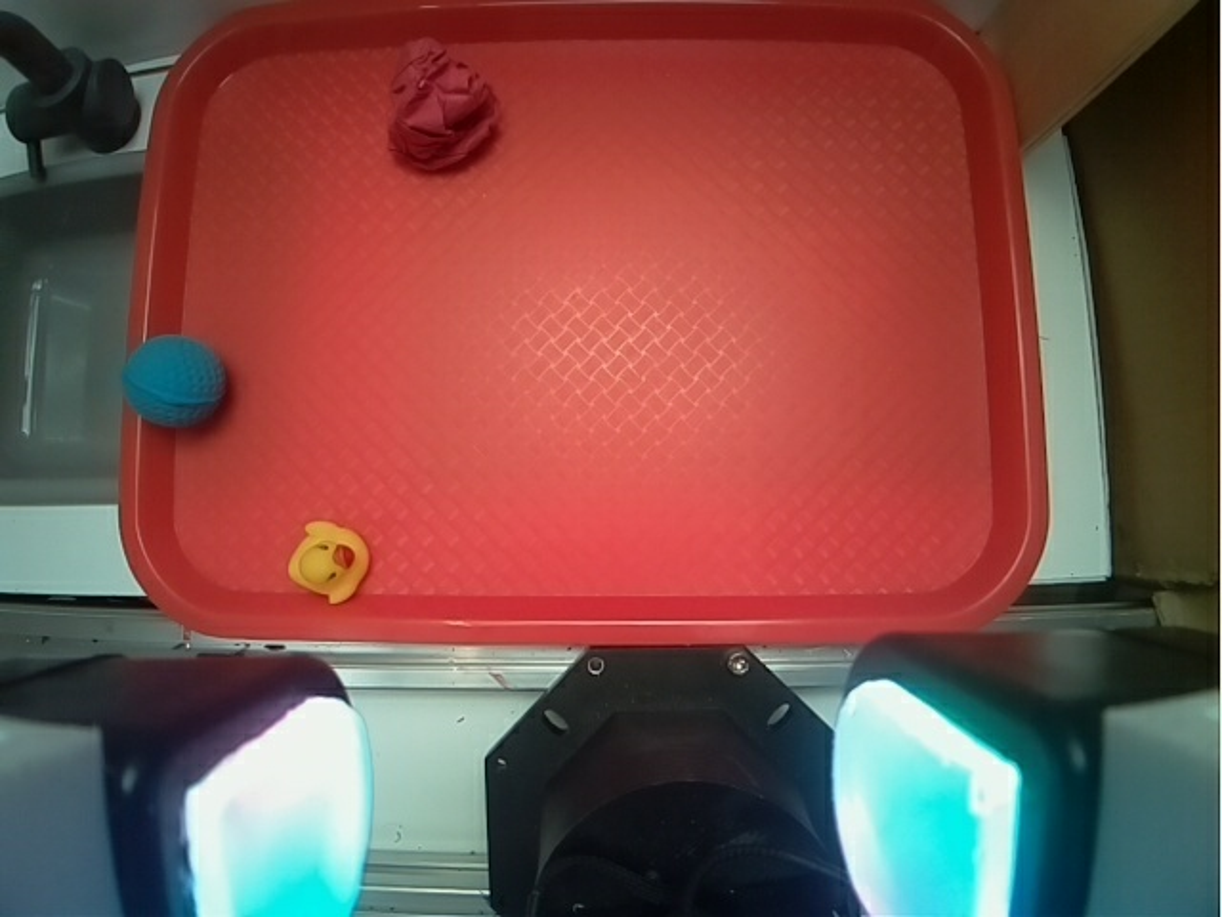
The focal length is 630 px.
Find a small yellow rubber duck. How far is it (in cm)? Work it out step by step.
Location: (329, 562)
Edges: (314, 593), (347, 528)
Apparent span = √((347 − 314)² + (593 − 528)²) = 73 px
Real span ≈ 3.1 cm
Distance from the camera = focal length × real span / apparent span = 630 × 3.1 / 73 = 26.8 cm
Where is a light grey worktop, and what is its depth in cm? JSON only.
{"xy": [1070, 383], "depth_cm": 28.5}
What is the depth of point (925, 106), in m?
0.286
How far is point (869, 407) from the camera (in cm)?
27.8
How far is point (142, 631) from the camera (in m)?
0.294
